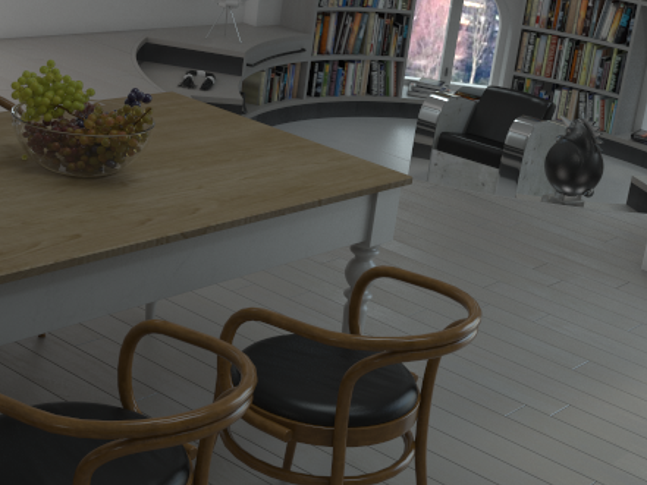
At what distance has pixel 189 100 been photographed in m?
4.29

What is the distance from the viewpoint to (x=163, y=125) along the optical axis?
3.96 m

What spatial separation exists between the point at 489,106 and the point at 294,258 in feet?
18.6

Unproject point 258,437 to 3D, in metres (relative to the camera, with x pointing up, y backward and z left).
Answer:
(-0.57, -3.87, 0.19)

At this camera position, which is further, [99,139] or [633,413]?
[633,413]

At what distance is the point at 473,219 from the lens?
613 cm

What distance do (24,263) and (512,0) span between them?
339 inches

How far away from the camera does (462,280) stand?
210 inches

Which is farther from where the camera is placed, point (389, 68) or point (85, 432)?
point (389, 68)

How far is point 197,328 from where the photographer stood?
4.54 metres

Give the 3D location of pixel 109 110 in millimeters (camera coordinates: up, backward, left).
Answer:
(355, -3516, 573)

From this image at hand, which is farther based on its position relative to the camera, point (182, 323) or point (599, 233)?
point (599, 233)

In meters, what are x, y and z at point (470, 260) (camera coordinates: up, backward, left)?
(-0.08, -5.58, -0.63)

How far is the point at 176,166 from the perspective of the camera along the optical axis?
3581mm

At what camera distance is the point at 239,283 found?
4984mm

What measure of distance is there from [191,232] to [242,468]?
0.87 meters

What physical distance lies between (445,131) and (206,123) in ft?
16.2

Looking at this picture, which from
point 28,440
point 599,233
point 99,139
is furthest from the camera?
point 599,233

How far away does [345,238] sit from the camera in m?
3.69

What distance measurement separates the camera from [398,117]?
35.3 ft

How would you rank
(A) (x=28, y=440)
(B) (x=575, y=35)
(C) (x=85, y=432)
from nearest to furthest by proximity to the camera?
(C) (x=85, y=432)
(A) (x=28, y=440)
(B) (x=575, y=35)

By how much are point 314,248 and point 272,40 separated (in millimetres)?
6190

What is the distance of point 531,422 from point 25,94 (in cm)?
193
